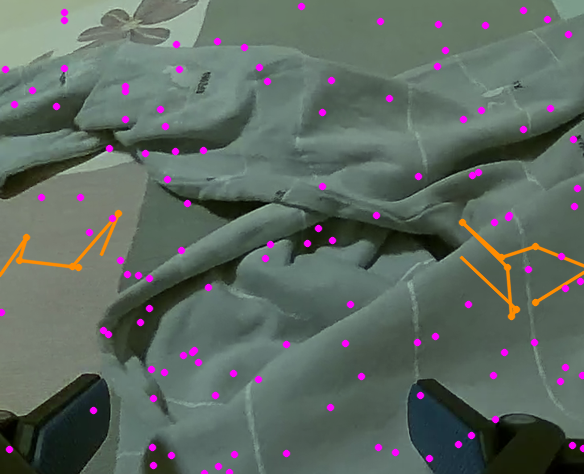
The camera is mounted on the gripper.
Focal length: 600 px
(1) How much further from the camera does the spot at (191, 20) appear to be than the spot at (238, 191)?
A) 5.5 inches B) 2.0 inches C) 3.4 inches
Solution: A) 5.5 inches
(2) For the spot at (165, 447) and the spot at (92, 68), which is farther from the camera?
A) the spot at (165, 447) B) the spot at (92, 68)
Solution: B) the spot at (92, 68)
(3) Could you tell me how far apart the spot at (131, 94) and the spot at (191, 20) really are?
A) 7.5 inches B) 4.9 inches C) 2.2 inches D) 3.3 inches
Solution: B) 4.9 inches
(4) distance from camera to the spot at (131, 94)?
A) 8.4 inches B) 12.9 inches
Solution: B) 12.9 inches
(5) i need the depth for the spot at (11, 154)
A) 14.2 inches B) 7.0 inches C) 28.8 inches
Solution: A) 14.2 inches
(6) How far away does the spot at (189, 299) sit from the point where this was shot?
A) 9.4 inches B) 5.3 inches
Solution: A) 9.4 inches
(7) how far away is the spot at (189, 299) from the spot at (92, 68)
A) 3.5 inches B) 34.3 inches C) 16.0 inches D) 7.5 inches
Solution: D) 7.5 inches
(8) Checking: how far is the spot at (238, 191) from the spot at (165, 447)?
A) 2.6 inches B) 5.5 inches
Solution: B) 5.5 inches
